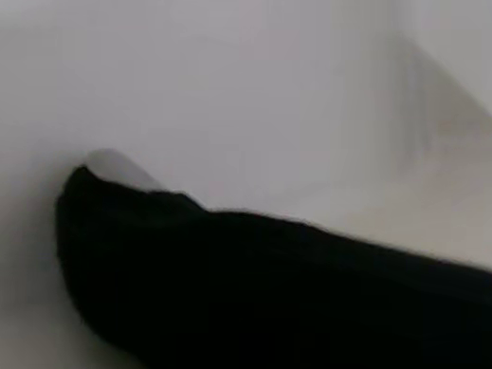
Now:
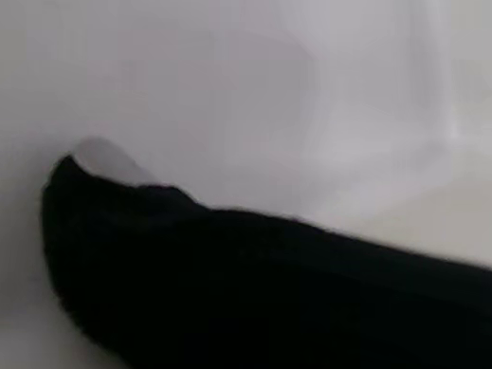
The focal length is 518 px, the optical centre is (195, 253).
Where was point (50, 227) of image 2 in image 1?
moved
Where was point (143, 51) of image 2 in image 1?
out of view
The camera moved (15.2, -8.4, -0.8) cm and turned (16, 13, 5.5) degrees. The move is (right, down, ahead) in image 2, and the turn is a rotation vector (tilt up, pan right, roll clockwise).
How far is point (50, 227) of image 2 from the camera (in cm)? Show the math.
Same point in image 1: it moved, so can't triangulate
Depth by eye ≈ 12.4 cm
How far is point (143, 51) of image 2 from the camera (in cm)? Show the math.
Same point in image 1: out of view, so can't triangulate
Depth by eye ≈ 13.8 cm
